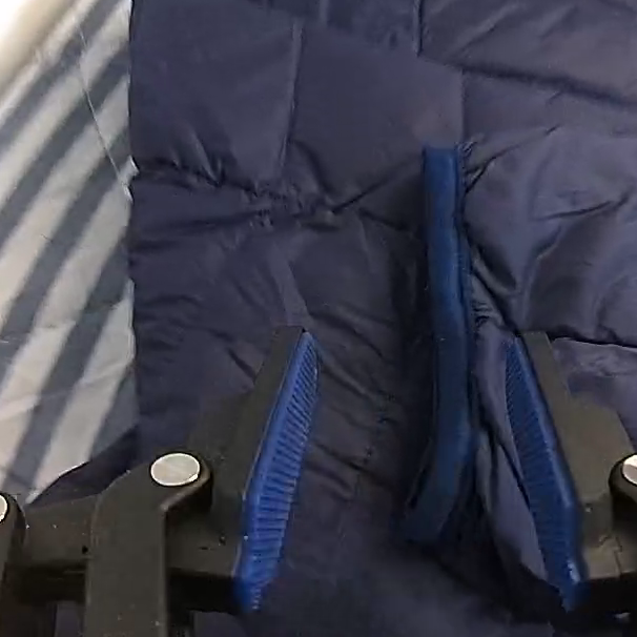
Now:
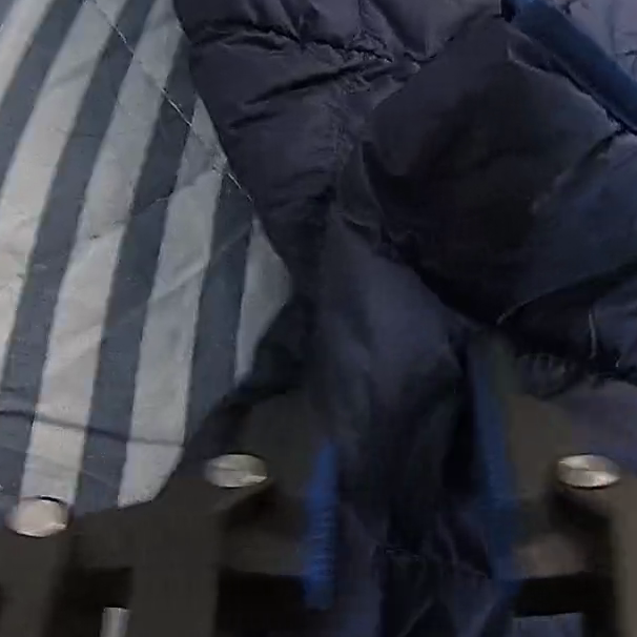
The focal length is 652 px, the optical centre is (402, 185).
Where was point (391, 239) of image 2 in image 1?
hidden
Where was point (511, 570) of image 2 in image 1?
on the gripper
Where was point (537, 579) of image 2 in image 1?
on the gripper
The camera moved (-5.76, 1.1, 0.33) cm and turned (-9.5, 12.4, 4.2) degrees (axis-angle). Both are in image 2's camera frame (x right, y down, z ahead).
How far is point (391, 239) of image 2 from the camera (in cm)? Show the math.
In image 1: hidden, so can't triangulate
Depth by eye ~ 13.1 cm
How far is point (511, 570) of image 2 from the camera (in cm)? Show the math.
In image 1: it moves with the camera, so can't triangulate
Depth by eye ~ 6.2 cm
